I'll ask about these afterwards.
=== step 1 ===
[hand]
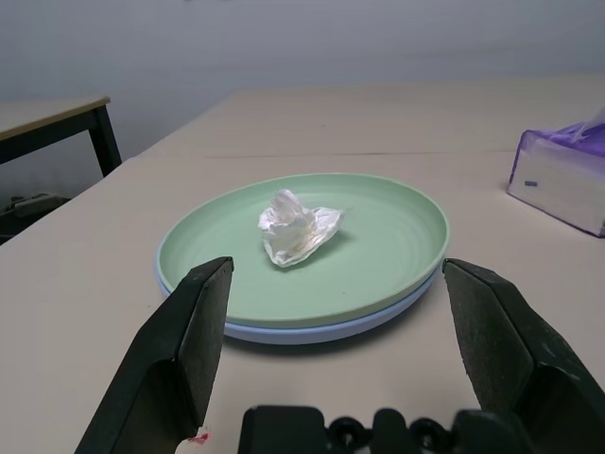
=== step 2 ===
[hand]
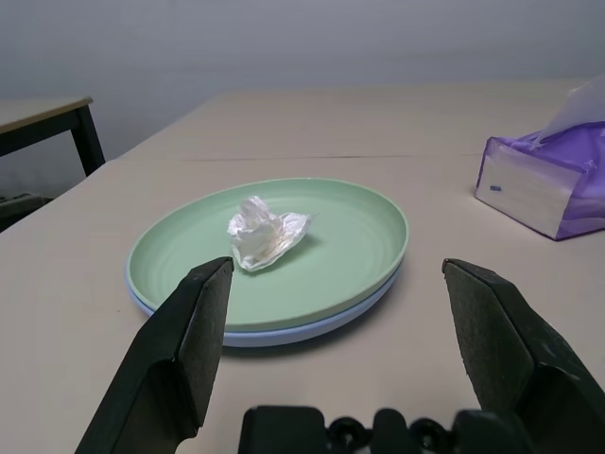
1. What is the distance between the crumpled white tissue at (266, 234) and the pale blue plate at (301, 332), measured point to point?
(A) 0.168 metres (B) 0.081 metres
(B) 0.081 metres
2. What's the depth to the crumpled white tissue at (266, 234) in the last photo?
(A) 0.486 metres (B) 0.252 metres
(B) 0.252 metres
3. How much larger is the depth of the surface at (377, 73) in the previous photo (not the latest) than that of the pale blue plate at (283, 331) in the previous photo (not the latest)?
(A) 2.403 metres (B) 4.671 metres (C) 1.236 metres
(C) 1.236 metres
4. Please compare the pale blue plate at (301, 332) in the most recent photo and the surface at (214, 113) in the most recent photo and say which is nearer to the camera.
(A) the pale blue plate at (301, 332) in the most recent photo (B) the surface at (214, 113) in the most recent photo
(A) the pale blue plate at (301, 332) in the most recent photo
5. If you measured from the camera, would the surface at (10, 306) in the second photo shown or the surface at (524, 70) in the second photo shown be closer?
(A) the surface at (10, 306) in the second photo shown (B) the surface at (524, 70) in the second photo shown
(A) the surface at (10, 306) in the second photo shown
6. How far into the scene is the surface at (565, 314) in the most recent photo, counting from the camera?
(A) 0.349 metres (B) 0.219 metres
(B) 0.219 metres
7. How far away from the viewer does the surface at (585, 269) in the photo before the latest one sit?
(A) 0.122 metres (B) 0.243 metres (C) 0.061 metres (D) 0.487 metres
(B) 0.243 metres
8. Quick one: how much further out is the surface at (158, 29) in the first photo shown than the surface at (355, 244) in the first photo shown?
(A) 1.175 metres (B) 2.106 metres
(A) 1.175 metres
